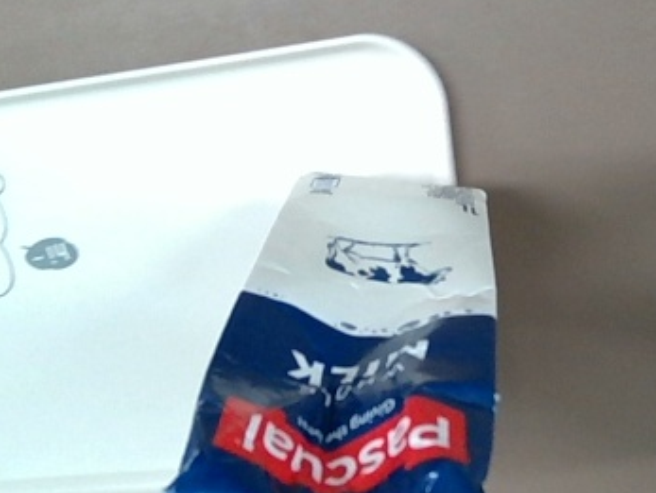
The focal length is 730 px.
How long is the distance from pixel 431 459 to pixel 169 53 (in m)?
0.266

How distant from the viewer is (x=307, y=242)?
229mm

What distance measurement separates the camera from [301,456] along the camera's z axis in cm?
13.9

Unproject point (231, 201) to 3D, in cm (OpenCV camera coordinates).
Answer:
(-4.4, -2.1, 35.2)

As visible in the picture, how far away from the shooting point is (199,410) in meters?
0.144

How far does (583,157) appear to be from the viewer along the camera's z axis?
12.66 inches

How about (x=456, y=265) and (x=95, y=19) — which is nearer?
(x=456, y=265)

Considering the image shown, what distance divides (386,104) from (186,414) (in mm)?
191

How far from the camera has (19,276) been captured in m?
0.384

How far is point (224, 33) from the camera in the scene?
0.340m

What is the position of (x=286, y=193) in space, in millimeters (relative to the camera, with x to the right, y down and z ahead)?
(-18, -24, 345)

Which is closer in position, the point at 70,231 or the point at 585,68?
the point at 585,68

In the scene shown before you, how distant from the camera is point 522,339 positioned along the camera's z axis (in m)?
0.346

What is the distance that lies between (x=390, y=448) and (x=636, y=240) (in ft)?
0.760

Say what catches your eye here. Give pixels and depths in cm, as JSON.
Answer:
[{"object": "milk", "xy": [354, 424], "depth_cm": 14.6}, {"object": "tray", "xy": [127, 308], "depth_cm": 37.7}]

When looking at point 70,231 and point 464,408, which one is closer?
point 464,408

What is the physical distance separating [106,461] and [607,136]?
1.007ft

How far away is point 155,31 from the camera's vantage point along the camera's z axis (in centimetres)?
34.5
